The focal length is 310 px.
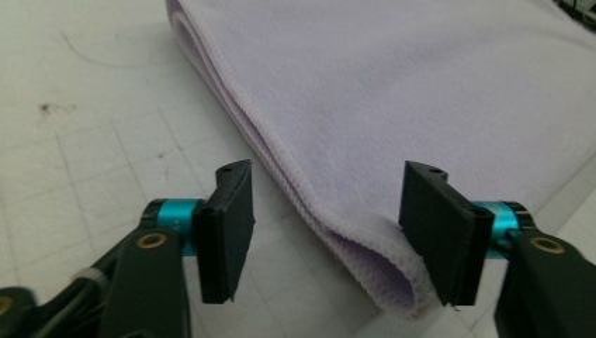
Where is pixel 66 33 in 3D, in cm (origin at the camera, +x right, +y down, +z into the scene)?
(-11.8, -6.9, 15.4)

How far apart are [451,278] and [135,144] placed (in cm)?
12.2

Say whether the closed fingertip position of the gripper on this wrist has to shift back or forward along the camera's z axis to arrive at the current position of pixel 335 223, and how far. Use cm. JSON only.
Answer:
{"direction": "back", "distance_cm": 2.1}

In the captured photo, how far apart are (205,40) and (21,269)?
3.99 inches

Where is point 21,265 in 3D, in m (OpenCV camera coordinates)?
(-0.084, 0.029, 0.092)

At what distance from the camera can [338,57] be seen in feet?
0.586

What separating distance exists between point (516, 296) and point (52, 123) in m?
0.162

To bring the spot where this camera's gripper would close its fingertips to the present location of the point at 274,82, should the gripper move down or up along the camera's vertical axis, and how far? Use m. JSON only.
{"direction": "up", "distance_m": 0.052}

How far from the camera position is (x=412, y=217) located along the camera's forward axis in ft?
0.290

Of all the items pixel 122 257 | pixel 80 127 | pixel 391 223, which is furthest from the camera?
pixel 80 127

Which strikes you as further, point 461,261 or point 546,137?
point 546,137

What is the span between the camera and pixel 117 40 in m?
0.160

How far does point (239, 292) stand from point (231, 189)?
0.043 m

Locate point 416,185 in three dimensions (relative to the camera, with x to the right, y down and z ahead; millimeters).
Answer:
(34, 5, 87)

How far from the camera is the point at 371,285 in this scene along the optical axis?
89 millimetres

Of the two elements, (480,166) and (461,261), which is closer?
(461,261)

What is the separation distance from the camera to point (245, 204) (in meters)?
0.084

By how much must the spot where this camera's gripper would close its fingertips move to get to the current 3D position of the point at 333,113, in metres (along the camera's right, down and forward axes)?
(0.008, -0.035, 0.039)

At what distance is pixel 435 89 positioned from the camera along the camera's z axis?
19.0cm

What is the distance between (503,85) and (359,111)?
0.129 meters

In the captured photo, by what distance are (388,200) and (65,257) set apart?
0.373ft

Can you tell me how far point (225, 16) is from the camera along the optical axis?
0.175 metres

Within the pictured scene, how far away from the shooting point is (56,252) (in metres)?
0.096

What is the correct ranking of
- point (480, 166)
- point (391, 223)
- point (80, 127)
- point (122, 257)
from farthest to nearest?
point (480, 166)
point (80, 127)
point (391, 223)
point (122, 257)

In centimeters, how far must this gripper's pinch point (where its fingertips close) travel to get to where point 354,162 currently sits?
2.6

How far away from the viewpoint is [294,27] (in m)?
0.184

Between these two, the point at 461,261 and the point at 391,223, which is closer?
the point at 461,261
